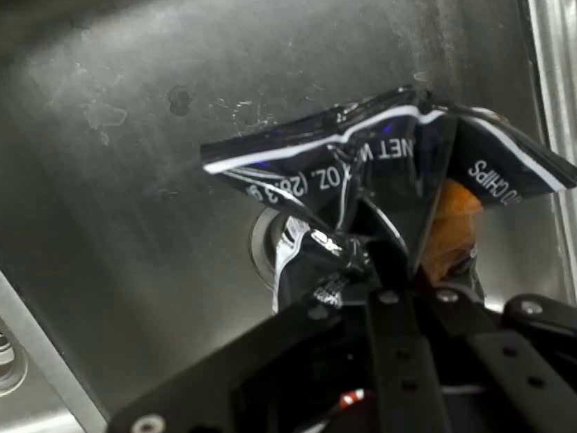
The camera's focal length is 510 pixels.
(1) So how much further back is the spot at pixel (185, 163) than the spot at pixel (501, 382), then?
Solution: 36 cm
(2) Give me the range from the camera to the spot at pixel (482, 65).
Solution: 38 cm
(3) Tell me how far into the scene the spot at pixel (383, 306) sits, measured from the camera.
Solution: 12 cm
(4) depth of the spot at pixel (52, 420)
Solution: 59 cm
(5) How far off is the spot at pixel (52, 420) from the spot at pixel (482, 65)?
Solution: 58 cm
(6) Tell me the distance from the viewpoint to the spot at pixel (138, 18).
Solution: 39 cm
